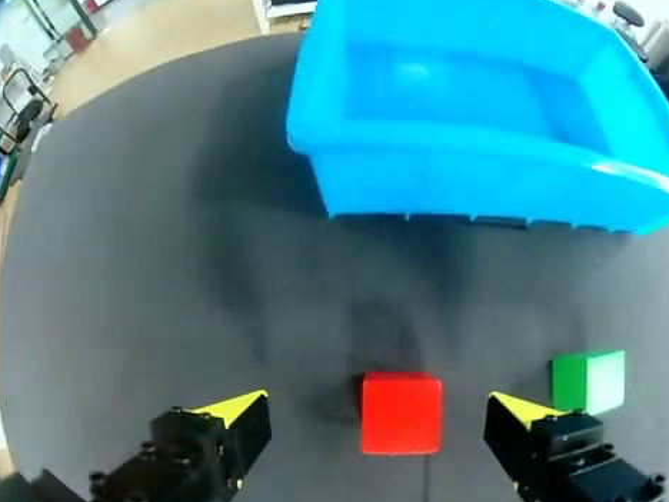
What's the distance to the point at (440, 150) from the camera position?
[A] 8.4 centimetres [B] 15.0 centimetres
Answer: A
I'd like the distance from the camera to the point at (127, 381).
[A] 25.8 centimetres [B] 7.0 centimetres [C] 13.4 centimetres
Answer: C
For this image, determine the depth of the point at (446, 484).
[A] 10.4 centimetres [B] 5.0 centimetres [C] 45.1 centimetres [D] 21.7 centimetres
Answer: A
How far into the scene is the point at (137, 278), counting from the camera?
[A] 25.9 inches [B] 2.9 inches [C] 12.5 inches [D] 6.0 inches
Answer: D
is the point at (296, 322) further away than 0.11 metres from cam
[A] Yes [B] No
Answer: A
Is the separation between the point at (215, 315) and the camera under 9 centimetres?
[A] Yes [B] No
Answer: B
